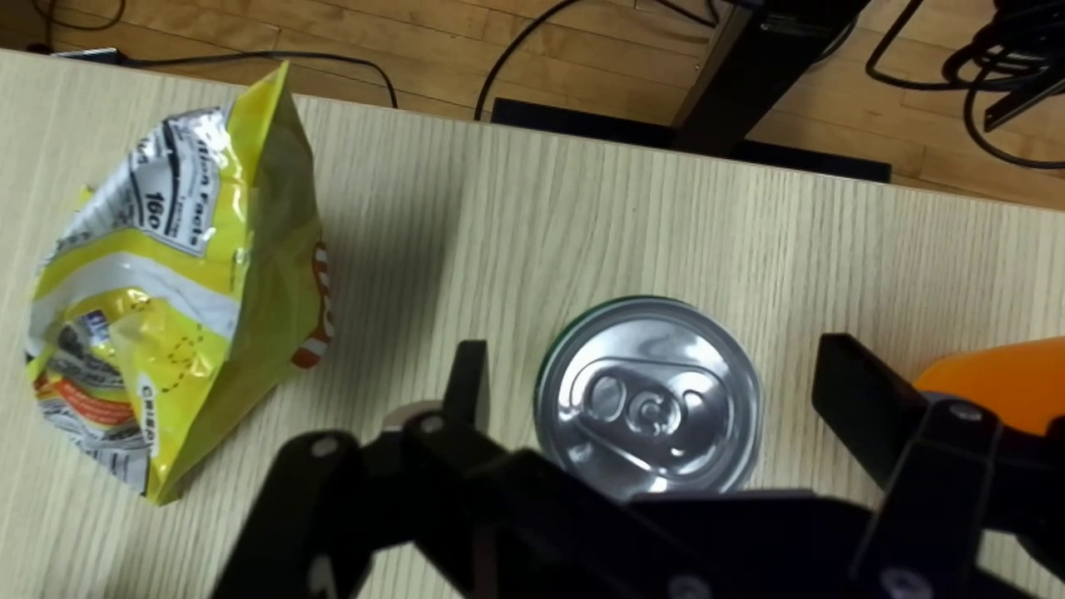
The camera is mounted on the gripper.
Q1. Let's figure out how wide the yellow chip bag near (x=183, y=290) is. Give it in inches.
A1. Approximately 3.2 inches

